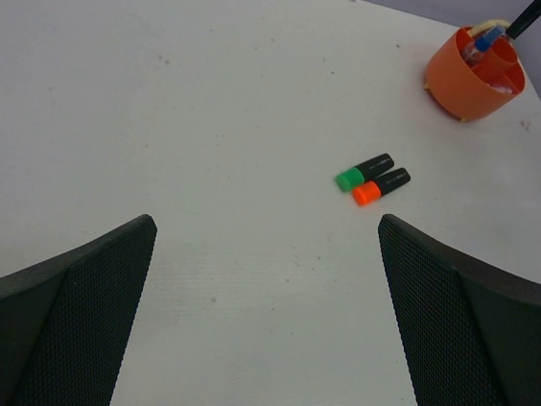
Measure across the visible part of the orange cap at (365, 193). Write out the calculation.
Actual size ≈ 3.6 cm
Opposite edges: (355, 199), (378, 187)
Size in pixels = √((378 − 355)² + (199 − 187)²) = 26 px
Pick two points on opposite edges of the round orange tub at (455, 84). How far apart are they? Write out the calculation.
Actual size ≈ 14.0 cm
Opposite edges: (446, 42), (503, 105)
Size in pixels = √((503 − 446)² + (105 − 42)²) = 85 px
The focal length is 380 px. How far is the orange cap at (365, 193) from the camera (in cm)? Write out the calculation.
Distance = focal length × actual size / size in pixels = 380 × 3.6 / 26 = 52.6 cm
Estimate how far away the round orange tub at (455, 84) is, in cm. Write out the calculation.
Distance = focal length × actual size / size in pixels = 380 × 14.0 / 85 = 62.6 cm
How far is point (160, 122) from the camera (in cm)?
45.1
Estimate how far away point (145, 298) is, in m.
0.359
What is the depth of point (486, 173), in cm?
63.4
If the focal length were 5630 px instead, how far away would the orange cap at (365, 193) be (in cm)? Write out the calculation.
Distance = focal length × actual size / size in pixels = 5630 × 3.6 / 26 = 779.5 cm
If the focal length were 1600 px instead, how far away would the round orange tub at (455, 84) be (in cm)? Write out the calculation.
Distance = focal length × actual size / size in pixels = 1600 × 14.0 / 85 = 263.5 cm
